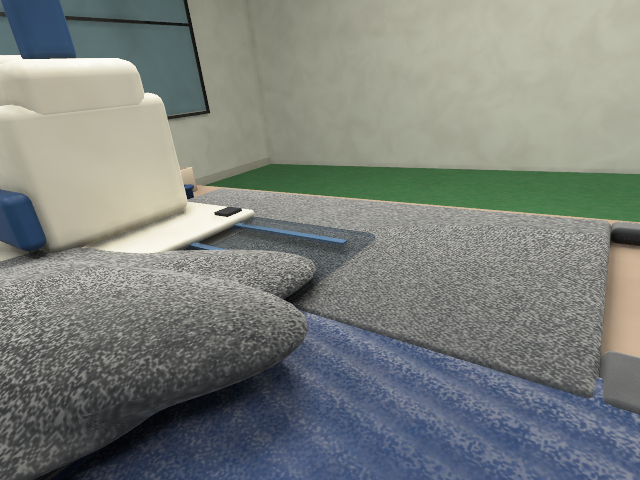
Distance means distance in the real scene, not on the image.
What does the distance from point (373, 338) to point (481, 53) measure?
14.928 feet

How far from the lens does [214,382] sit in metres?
0.35

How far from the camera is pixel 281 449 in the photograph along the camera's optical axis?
14.51 inches

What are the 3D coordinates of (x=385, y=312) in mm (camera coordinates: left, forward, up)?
(-95, 558, -105)

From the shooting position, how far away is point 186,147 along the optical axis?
5.21 m

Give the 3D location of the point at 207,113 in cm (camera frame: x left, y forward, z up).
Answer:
(157.4, 536.9, 177.0)

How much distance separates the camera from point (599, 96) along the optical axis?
3.71 metres

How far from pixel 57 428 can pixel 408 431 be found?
12.69 inches

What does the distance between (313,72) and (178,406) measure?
18.457ft

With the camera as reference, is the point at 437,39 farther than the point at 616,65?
Yes

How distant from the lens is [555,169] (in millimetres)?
4143

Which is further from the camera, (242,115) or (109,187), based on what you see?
(242,115)

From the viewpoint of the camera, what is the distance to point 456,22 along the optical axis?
4.19 m

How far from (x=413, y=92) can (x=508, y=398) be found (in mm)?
4859

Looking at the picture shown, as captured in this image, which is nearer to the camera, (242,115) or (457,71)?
(457,71)

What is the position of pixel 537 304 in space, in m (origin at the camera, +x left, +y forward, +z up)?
(-0.303, 0.535, -0.090)

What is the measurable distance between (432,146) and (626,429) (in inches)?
189.76

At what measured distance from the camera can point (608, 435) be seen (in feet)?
1.13

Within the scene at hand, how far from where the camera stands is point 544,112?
401.5 cm

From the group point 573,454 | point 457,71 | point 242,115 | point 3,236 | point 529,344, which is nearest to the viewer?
point 573,454

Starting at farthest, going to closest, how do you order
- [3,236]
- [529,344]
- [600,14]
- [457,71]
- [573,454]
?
[457,71], [600,14], [3,236], [529,344], [573,454]

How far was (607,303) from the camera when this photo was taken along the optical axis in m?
0.58

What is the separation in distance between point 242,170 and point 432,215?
5.46 m
